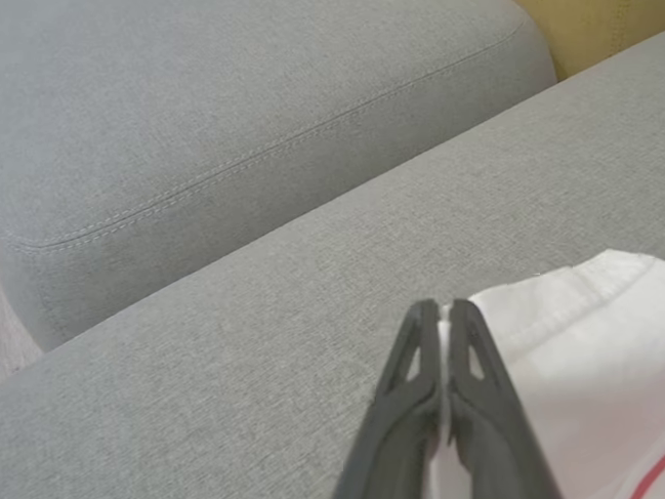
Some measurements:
Need to know the nearer one: pixel (655, 161) or pixel (286, 487).
Pixel (286, 487)

Which is at less depth: pixel (288, 308) or pixel (100, 328)?
Pixel (288, 308)

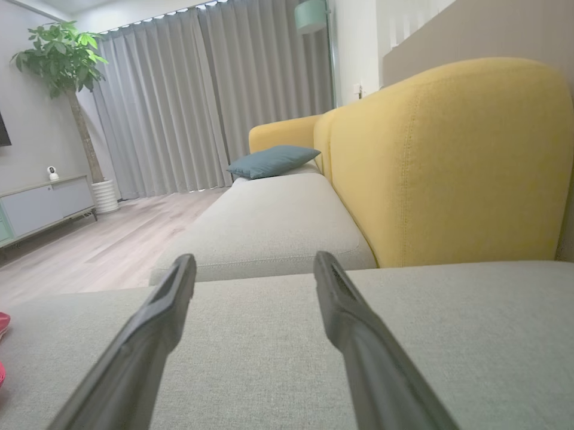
Need to know the nearer one: pixel (496, 121) or pixel (298, 184).
Pixel (496, 121)

Which is at less depth: pixel (48, 254) or pixel (478, 411)?
Pixel (478, 411)

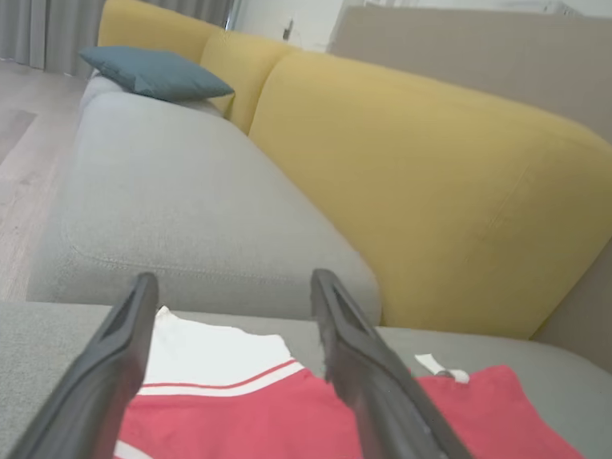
Need to know the nearer one: pixel (160, 233) or pixel (19, 405).
Pixel (19, 405)

Which is at less depth: pixel (149, 153) or pixel (573, 424)?
Pixel (573, 424)

